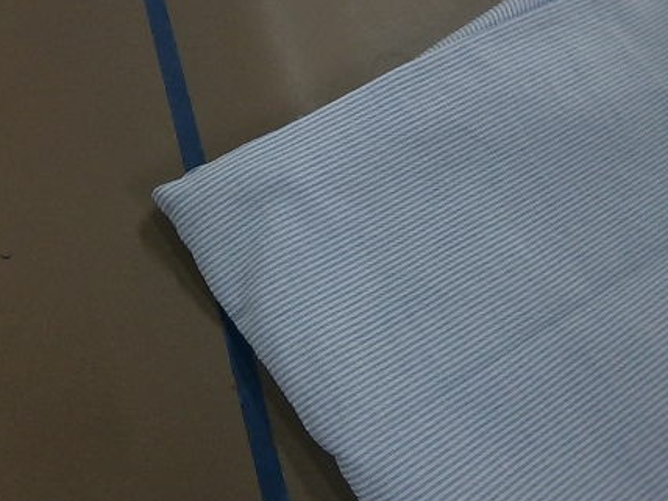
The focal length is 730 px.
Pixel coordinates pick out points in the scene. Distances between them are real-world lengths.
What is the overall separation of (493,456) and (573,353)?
0.191ft

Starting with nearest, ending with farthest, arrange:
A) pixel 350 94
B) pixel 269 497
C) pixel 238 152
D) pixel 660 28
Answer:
pixel 269 497
pixel 238 152
pixel 350 94
pixel 660 28

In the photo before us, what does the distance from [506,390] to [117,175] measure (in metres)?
0.193

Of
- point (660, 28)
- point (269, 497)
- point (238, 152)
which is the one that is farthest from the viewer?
point (660, 28)

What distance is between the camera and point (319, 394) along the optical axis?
11.74 inches

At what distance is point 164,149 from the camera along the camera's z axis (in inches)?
12.94

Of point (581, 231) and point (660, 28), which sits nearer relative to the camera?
point (581, 231)

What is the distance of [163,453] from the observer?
0.286 meters

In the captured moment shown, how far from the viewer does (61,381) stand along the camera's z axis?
289mm

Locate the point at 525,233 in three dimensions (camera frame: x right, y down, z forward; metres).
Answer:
(0.087, -0.008, 0.335)

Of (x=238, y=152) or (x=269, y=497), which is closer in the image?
(x=269, y=497)

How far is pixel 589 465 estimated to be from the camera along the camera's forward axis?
0.302 meters

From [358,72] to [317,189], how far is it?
0.236 feet

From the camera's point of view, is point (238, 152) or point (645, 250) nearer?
point (238, 152)

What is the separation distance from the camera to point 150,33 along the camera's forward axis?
34.7 centimetres

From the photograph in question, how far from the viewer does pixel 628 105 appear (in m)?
0.371

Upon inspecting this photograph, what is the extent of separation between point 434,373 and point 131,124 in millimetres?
176

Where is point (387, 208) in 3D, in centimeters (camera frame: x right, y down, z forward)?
(2.4, -1.9, 33.1)

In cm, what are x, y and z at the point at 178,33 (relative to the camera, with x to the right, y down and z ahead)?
(-7.6, -10.6, 35.0)

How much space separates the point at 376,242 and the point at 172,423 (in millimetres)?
116

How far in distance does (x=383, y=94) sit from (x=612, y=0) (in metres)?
0.151

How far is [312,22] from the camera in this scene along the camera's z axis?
363mm

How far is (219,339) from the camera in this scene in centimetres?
30.4
